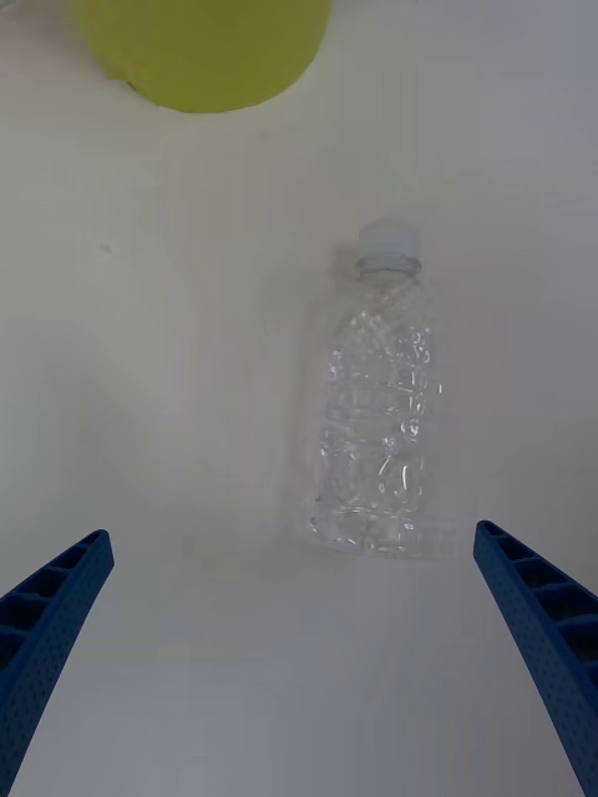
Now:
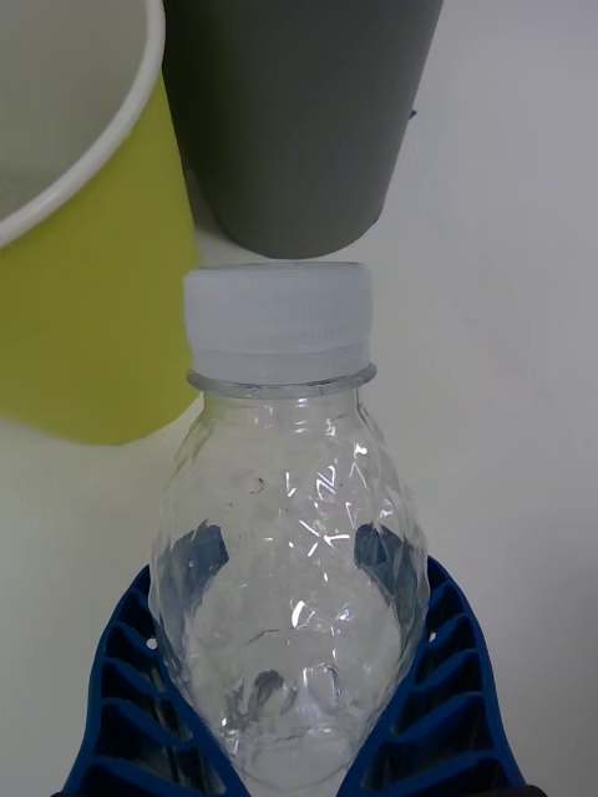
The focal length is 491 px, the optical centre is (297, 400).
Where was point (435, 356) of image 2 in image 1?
[570, 119]
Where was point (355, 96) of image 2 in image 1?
out of view
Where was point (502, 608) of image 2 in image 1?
[573, 385]
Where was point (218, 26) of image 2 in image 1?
out of view
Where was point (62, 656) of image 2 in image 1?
[81, 317]
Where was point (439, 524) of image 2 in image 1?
[526, 289]
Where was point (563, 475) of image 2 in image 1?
out of view
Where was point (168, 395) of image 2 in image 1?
[265, 52]
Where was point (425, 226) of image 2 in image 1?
out of view
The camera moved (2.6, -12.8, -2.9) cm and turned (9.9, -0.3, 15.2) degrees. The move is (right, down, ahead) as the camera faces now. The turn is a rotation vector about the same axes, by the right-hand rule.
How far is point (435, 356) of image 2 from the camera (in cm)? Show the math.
Match in image 1: (570, 119)
Lens distortion: small
Corrected for the turn = (570, 119) rotated by (-9.9, 0.3, -15.2) degrees = (484, 166)
Disparity in y = 166 − 356 = -190 px
Pixels from centre = 166 − 400 = -234 px
Depth = (focal length × move down − pixels from centre × move ahead) ÷ disparity = (491 × (-12.8) − (-234) × (-2.9)) ÷ (-190) = (-6284.8 − 678.6) ÷ (-190) = -6963.4 ÷ (-190) = 36.6 cm
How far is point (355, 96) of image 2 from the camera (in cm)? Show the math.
Match in image 1: out of view, so can't triangulate
Depth ≈ 25.5 cm
